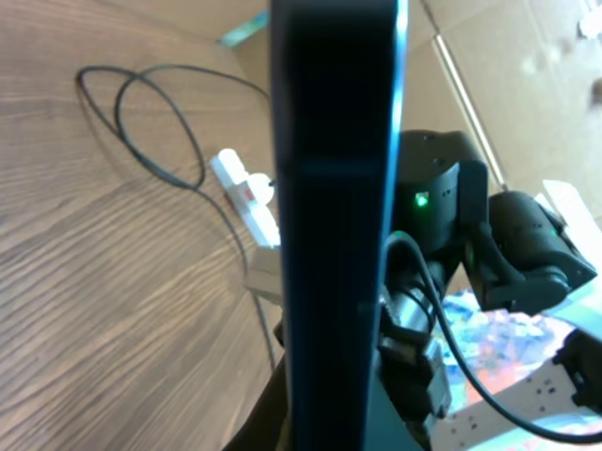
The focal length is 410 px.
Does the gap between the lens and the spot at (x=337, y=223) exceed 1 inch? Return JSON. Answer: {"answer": true}
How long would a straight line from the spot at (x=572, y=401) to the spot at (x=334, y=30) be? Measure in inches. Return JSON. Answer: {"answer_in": 19.4}
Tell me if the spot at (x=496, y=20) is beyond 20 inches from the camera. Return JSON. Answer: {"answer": true}
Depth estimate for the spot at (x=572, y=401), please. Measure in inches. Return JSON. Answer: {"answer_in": 15.5}
